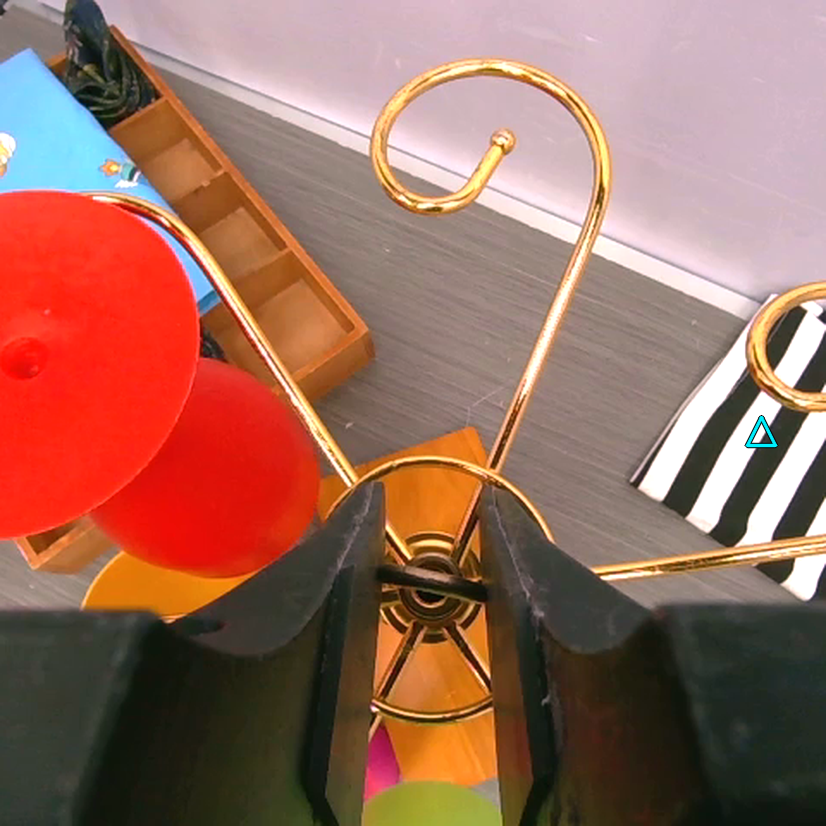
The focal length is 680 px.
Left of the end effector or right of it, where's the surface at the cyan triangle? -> Right.
